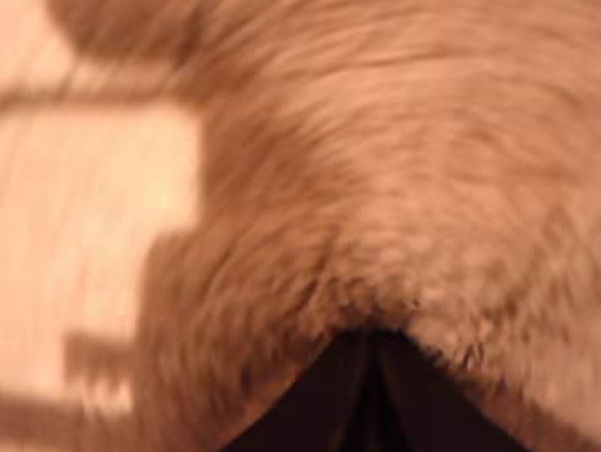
The depth of point 147,227 is 14 cm.
The distance from the camera to point 443,130 is 13 cm.
In this image, the depth of point 77,100 is roughly 14 cm.
Point 44,234 sits 14 cm from the camera.
The estimated distance from point 77,100 to point 488,92 is 7 cm.
